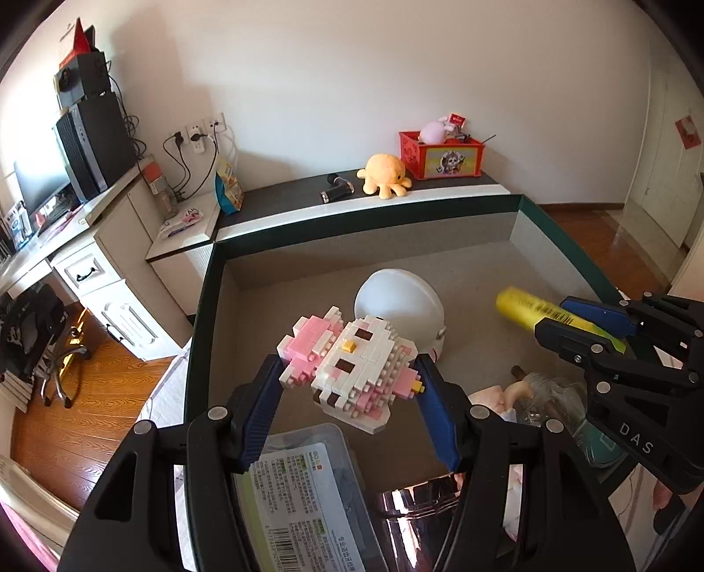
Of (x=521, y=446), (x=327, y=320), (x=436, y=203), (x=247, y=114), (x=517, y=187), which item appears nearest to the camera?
(x=521, y=446)

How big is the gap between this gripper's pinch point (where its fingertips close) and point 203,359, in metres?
0.08

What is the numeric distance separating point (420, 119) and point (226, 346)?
1.26 m

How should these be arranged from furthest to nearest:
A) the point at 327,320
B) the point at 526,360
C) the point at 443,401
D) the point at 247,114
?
the point at 247,114
the point at 526,360
the point at 327,320
the point at 443,401

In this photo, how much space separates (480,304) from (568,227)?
6.544 feet

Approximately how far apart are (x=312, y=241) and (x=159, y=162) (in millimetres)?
1165

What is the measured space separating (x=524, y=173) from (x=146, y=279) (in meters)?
2.04

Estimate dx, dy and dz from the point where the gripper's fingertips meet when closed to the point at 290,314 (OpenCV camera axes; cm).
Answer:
(-4.2, -1.6, 7.0)

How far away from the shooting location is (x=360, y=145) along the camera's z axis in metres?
1.08

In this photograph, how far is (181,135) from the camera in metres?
0.85

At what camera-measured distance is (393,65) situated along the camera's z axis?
83.1cm

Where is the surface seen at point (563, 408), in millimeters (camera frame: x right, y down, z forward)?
(115, 63, 98)

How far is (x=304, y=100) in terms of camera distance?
0.89 metres

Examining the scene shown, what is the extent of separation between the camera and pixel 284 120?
0.94 meters

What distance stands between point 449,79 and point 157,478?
1.42 metres

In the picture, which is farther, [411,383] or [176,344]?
[176,344]

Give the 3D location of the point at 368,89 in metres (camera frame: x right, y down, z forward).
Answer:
(0.094, -0.830, 0.904)

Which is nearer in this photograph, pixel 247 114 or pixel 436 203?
pixel 436 203

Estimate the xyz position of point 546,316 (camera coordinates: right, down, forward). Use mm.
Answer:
(124, 17, 134)

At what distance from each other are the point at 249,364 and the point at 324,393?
0.10 metres

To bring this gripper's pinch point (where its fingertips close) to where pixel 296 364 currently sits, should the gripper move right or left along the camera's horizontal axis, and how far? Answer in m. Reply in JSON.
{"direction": "left", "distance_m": 0.019}

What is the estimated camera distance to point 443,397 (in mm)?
85

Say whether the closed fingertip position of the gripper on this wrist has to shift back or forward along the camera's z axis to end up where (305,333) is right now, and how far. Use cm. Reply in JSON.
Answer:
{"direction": "back", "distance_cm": 1.8}

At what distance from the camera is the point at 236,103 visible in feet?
2.73

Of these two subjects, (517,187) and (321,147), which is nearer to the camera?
(321,147)

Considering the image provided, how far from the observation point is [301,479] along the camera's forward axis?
9.9 centimetres

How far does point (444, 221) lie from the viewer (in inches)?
8.50
